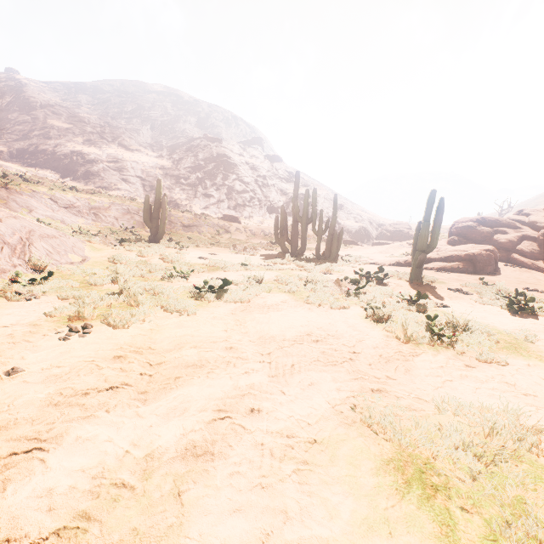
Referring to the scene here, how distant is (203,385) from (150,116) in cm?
8438

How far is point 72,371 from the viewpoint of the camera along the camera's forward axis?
9.93 ft

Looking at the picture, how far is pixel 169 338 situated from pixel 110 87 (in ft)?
327

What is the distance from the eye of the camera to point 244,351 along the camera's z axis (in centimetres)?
381

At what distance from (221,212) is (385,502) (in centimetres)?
4453

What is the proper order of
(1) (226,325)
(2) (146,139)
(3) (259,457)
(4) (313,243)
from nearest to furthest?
(3) (259,457)
(1) (226,325)
(4) (313,243)
(2) (146,139)

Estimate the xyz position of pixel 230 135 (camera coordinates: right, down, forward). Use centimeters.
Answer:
(-1164, -3853, 7681)

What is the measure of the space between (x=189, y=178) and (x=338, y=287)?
1967 inches

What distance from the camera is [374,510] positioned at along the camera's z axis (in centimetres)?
170

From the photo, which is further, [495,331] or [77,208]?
[77,208]

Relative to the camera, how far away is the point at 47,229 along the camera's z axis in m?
9.20

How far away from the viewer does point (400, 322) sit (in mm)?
4664

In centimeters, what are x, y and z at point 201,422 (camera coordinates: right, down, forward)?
(-61, 130, 235)

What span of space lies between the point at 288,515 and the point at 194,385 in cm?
159

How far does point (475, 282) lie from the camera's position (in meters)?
11.7

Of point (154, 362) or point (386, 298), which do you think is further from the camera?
point (386, 298)

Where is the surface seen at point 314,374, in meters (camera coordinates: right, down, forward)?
(0.51, 1.25, 3.31)

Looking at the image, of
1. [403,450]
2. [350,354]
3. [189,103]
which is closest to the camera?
[403,450]

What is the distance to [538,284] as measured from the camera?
495 inches

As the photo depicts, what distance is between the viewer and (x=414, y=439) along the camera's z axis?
2.34 metres

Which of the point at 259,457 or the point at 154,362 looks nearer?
the point at 259,457

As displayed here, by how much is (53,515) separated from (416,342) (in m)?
4.72

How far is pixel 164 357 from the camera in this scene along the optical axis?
3.48 meters
